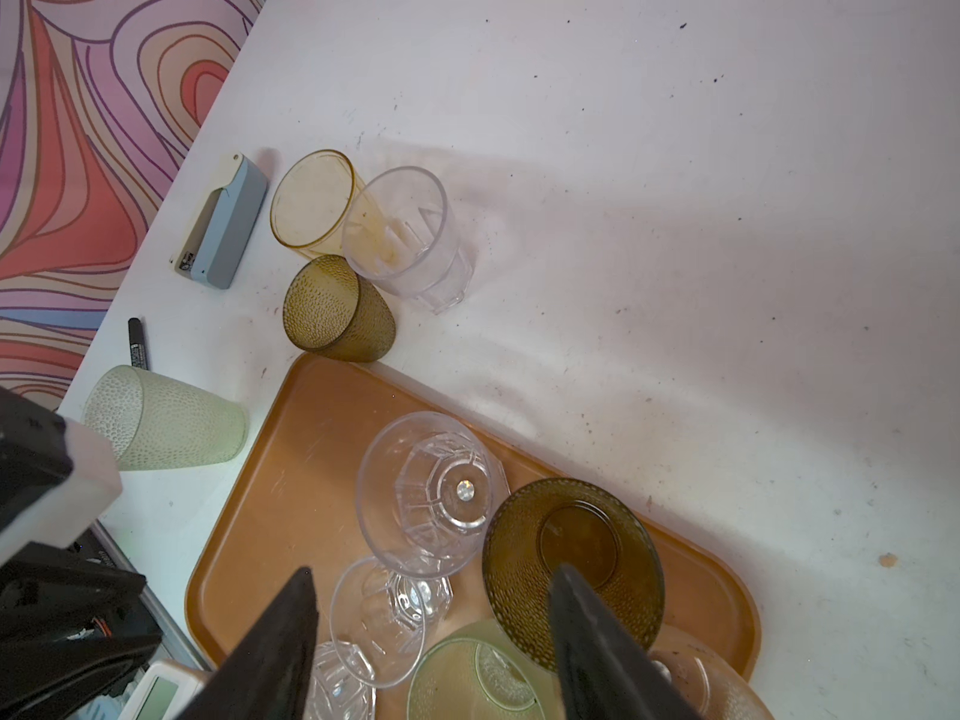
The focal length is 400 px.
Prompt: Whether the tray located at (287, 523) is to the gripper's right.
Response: no

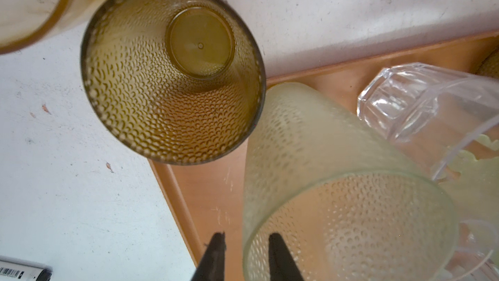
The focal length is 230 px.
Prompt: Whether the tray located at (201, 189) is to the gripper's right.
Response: no

